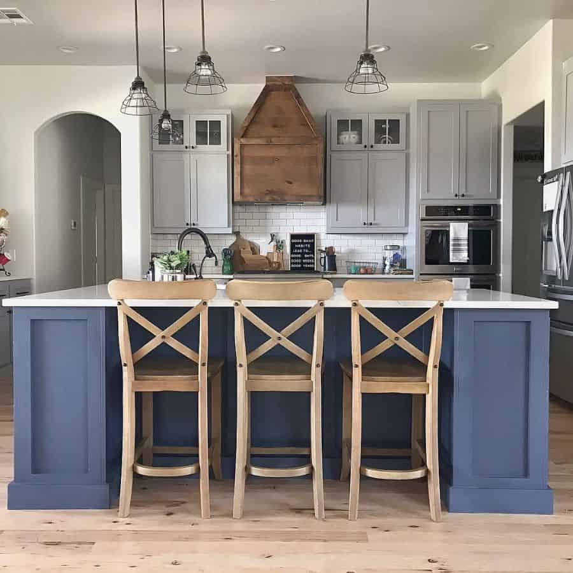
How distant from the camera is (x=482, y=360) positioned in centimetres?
269

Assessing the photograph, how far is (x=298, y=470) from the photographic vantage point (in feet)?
8.51

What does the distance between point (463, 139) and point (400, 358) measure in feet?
11.7

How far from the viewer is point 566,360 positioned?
14.7 ft

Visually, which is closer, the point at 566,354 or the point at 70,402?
the point at 70,402

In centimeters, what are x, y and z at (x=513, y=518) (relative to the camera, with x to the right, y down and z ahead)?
(99, 101, 263)

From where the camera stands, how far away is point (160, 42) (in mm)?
5145

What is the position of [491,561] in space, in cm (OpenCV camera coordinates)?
(76, 101, 223)

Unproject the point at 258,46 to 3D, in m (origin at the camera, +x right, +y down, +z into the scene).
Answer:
(-0.24, -2.05, 5.16)

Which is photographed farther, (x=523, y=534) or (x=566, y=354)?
(x=566, y=354)

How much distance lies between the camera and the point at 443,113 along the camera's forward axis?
5840 mm

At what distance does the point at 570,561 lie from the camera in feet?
7.34

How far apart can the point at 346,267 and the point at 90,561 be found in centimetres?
460

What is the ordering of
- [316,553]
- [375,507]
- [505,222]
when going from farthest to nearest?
[505,222] → [375,507] → [316,553]

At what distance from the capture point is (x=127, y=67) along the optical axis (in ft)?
19.0

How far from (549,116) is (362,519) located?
355 cm

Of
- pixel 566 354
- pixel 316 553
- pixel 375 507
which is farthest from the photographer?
pixel 566 354

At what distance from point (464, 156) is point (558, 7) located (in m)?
1.69

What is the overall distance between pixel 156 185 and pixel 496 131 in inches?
133

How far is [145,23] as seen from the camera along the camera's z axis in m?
4.69

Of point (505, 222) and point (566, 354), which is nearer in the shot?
point (566, 354)

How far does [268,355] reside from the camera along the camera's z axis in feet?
9.80

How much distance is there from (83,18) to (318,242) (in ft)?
10.1
